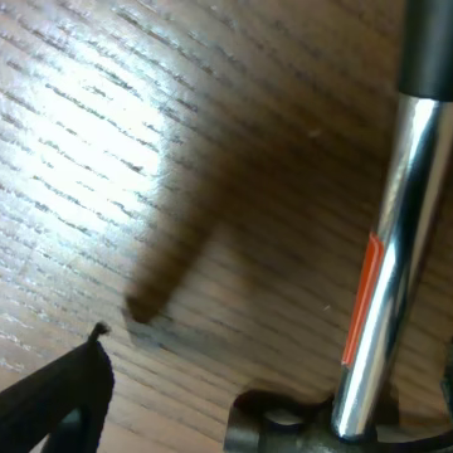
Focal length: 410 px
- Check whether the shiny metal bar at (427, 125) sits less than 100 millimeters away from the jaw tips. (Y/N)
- Y
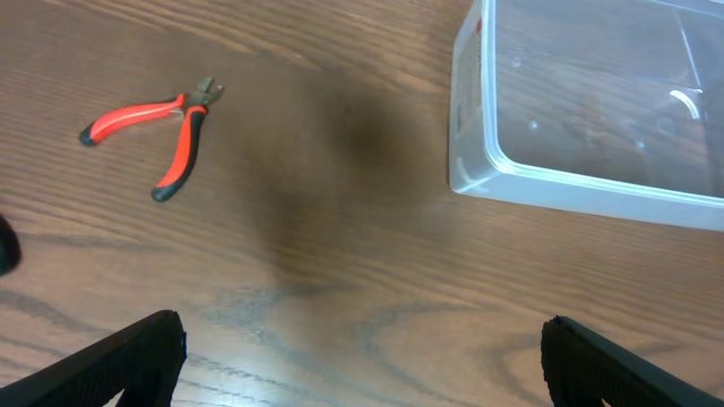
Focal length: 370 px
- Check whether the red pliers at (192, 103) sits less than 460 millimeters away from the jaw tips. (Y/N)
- Y
